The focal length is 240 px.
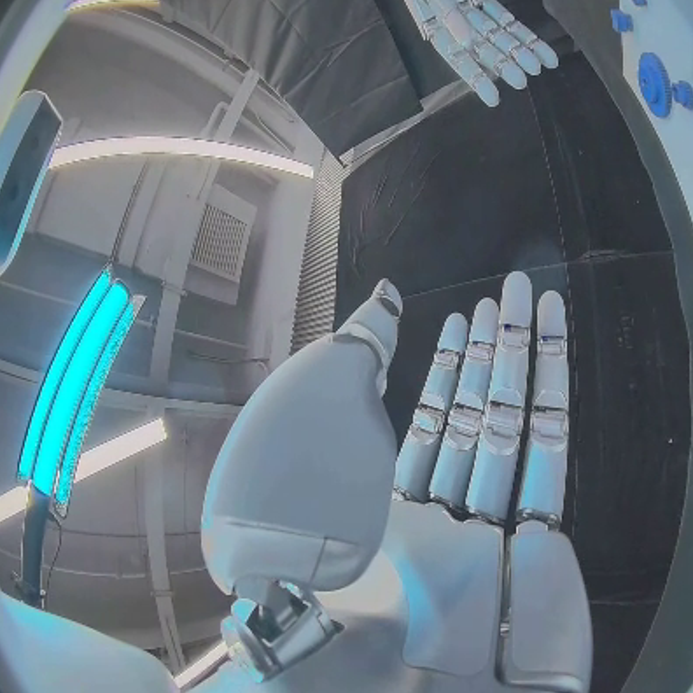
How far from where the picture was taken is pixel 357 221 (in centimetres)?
121.0

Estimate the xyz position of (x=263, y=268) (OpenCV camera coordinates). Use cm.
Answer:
(-73.0, -54.3, 197.4)

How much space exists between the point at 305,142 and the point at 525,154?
2046 mm

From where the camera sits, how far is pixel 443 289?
2.452ft

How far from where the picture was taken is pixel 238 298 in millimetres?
2014

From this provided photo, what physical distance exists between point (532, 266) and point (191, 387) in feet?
6.922

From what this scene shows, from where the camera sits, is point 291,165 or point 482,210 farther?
point 291,165

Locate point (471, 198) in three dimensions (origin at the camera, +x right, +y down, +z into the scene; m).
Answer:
(0.418, -0.420, 0.684)

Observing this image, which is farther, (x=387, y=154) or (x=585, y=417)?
(x=387, y=154)

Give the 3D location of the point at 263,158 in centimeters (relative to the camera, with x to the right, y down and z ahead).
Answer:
(-61.7, -106.9, 146.1)

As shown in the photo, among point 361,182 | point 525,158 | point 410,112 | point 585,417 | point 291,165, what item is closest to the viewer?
point 585,417

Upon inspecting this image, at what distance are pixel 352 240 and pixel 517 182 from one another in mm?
840

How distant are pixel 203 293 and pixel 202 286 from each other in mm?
50

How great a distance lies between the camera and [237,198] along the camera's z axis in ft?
6.560

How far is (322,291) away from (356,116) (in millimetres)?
827

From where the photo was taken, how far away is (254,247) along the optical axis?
2058mm

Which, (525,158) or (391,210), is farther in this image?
(391,210)

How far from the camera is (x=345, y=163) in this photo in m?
1.420

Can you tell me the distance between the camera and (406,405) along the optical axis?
811 mm

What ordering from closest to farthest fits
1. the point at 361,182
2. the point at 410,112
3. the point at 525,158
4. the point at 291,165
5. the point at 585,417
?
the point at 585,417 < the point at 525,158 < the point at 410,112 < the point at 361,182 < the point at 291,165

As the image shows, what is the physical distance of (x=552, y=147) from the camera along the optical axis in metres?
0.441

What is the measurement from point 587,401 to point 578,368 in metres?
0.069

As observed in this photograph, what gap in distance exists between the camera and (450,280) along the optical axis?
72.8 centimetres
